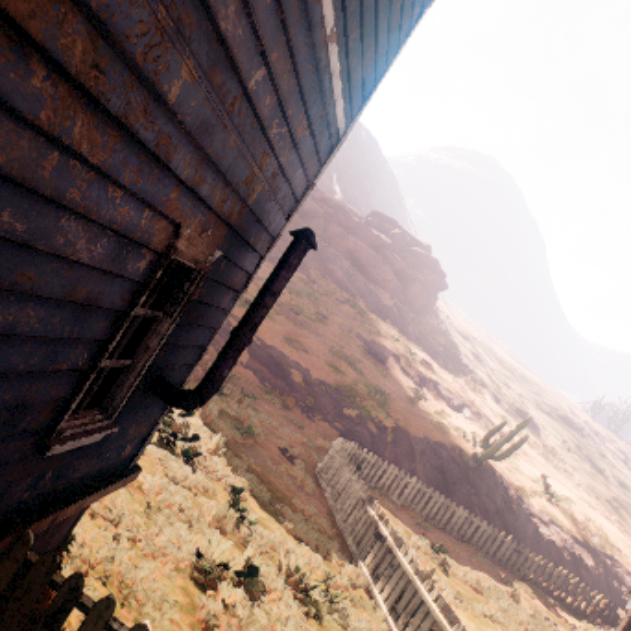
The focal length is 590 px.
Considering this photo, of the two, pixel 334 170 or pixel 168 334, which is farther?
pixel 334 170

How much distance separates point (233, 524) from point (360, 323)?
26.3m

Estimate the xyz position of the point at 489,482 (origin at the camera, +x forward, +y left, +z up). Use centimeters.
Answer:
(2444, -624, -610)

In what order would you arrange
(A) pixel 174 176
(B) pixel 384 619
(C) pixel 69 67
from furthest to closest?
(B) pixel 384 619, (A) pixel 174 176, (C) pixel 69 67

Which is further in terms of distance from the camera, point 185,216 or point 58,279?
point 185,216

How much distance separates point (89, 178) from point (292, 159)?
2748 mm

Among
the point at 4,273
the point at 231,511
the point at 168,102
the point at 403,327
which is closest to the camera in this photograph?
the point at 4,273

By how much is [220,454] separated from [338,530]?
3081 mm

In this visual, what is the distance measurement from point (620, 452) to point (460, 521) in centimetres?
5303

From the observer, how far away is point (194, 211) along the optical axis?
3.65 meters

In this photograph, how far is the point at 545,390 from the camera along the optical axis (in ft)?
218

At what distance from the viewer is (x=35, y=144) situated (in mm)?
1956

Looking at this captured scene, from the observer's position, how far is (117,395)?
441cm

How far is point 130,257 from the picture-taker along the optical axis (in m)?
3.19

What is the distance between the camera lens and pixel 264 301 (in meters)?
4.91

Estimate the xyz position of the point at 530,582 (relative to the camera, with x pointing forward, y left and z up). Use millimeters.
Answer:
(21038, -6455, -8221)

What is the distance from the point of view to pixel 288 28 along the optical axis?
3.31m

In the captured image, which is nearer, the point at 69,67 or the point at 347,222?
the point at 69,67

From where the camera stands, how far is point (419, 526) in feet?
60.8

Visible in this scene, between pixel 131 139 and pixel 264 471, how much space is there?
11.5 meters

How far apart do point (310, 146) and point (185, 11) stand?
9.59 ft

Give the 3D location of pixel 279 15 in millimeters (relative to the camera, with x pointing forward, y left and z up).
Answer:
(3150, 201, 1668)

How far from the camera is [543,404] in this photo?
59.0 m
